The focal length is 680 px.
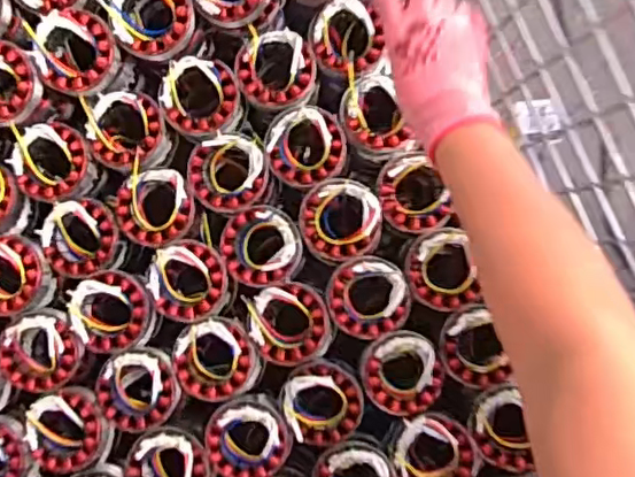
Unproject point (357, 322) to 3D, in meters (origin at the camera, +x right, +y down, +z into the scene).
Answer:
(0.042, 0.090, 0.736)

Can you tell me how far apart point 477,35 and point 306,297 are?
1.108 feet

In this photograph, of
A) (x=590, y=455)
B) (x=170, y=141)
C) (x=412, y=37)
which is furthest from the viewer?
(x=170, y=141)

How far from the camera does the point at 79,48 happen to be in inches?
28.61

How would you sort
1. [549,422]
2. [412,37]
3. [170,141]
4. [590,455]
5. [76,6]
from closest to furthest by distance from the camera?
[590,455] → [549,422] → [412,37] → [76,6] → [170,141]

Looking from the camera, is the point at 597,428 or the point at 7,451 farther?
the point at 7,451

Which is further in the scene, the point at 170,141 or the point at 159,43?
the point at 170,141

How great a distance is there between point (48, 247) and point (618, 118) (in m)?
0.574

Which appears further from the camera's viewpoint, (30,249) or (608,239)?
(30,249)

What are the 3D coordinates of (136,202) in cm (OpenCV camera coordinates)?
(-20.2, -4.0, 74.0)

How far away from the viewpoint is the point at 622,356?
32.6 centimetres

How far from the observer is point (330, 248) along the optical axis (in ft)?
2.435

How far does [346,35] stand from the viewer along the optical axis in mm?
781

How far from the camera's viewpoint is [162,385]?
28.19 inches

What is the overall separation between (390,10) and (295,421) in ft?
1.393

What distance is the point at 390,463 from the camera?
2.383ft

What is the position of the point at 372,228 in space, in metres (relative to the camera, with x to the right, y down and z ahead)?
(0.058, -0.012, 0.735)

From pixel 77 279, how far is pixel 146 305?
0.089 metres

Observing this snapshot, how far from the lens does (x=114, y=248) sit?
74.1 centimetres

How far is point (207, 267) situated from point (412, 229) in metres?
0.228

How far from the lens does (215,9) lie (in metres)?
0.703

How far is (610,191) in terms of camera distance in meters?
0.512

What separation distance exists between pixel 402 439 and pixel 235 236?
0.279 metres
